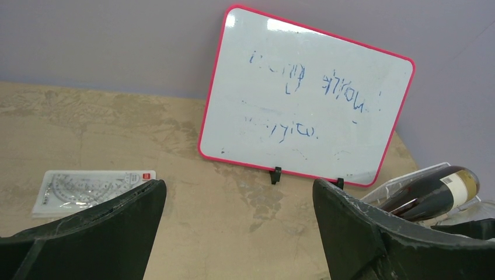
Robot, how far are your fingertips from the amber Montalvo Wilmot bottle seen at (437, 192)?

~44.6 cm

